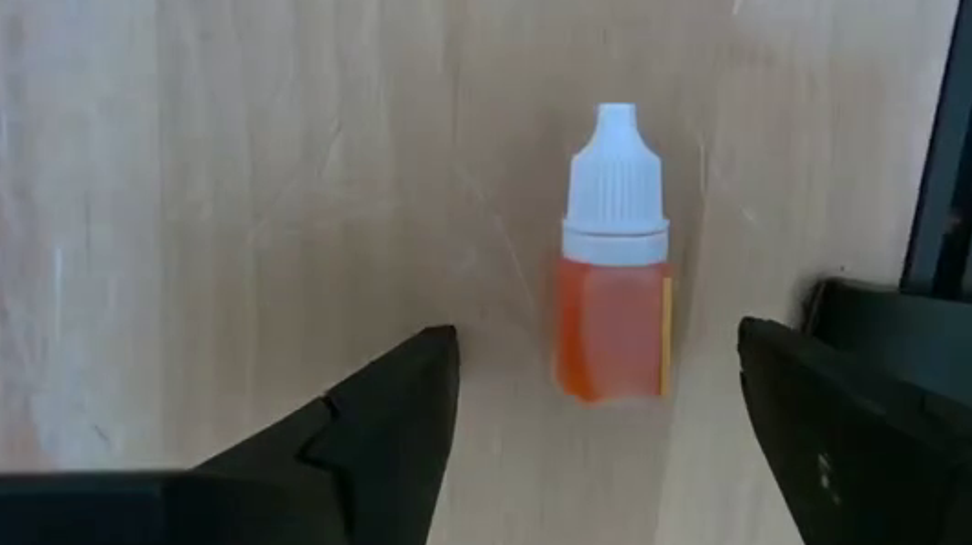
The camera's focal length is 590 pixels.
Q1. longest dimension the white cap at x=614, y=224
A rough figure will do.
A1. Looks like 3 centimetres.

Q2. So how far away from us is the white cap at x=614, y=224 in this picture? A rough figure will do.
A2. Estimated at 9 centimetres.

Q3. Quick check: the small bottle at x=614, y=280 wider than 3 centimetres? Answer yes or no.
A3. No.

Q4. how big is the small bottle at x=614, y=280 lengthwise
A rough figure will do.
A4. It comes to about 5 centimetres.

